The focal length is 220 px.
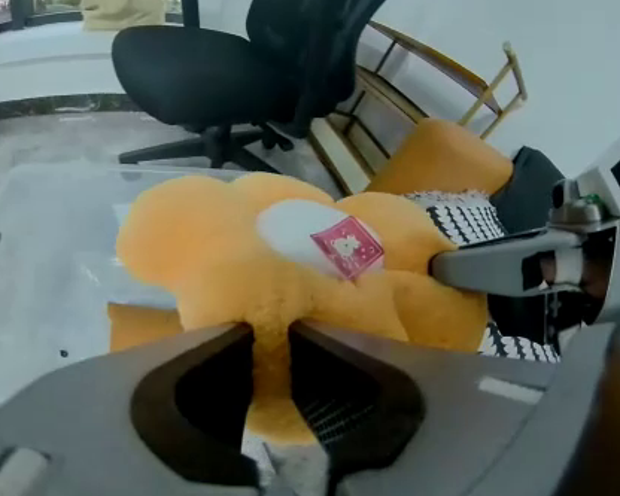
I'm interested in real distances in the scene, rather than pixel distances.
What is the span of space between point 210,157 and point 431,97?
1.054 meters

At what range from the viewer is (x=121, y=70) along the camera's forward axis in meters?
0.294

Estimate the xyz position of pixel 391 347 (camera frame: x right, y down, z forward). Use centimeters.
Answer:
(2.8, 3.4, 7.5)

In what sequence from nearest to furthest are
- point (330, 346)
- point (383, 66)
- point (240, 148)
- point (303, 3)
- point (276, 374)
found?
point (330, 346), point (276, 374), point (303, 3), point (240, 148), point (383, 66)

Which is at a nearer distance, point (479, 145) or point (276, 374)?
point (276, 374)

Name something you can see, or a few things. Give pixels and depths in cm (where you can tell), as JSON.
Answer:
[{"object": "black office chair", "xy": [303, 11], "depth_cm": 42.3}, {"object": "orange flower pillow", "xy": [286, 256]}, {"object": "clear plastic bin", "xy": [20, 338]}]

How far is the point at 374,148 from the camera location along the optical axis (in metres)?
1.170

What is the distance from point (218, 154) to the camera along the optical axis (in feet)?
2.101

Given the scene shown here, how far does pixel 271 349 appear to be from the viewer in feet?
0.329

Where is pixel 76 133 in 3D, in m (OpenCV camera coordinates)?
(-0.950, -0.447, 0.556)

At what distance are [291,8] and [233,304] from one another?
778 mm

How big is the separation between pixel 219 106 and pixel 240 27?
0.736m

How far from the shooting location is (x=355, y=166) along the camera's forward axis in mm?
966

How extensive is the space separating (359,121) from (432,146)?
982 mm

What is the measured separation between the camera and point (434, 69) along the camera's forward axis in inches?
33.54

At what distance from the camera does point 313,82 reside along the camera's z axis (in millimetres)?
351

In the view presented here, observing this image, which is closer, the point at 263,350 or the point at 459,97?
the point at 263,350

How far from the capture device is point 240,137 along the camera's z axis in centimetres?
73.3
